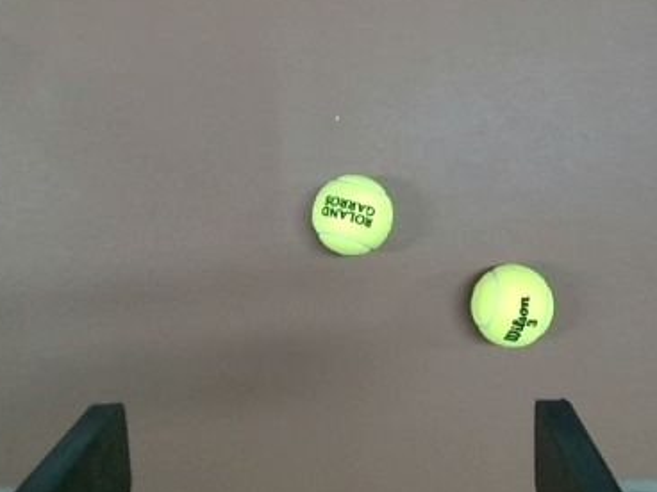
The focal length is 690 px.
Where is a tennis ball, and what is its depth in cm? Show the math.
Location: (350, 216)
Edges: (352, 175), (352, 254)
Span in pixels = 254 - 175 = 79 px
Actual span: about 6.5 cm
Depth = focal length * actual span / span in pixels = 690 * 6.5 / 79 = 56.8 cm
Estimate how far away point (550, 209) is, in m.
0.62
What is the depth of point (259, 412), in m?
0.62
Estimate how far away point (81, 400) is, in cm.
62.2
